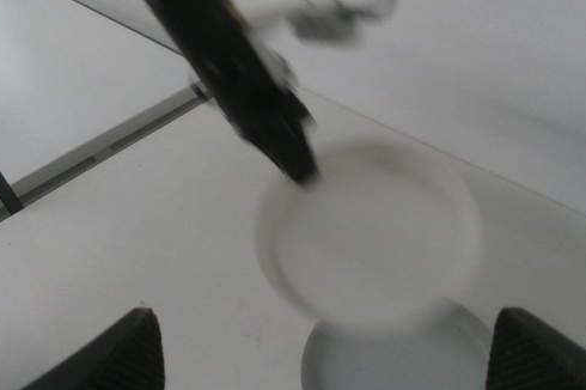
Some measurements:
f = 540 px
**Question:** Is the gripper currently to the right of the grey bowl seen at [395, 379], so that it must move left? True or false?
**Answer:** False

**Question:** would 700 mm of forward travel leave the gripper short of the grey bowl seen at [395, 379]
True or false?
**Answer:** False

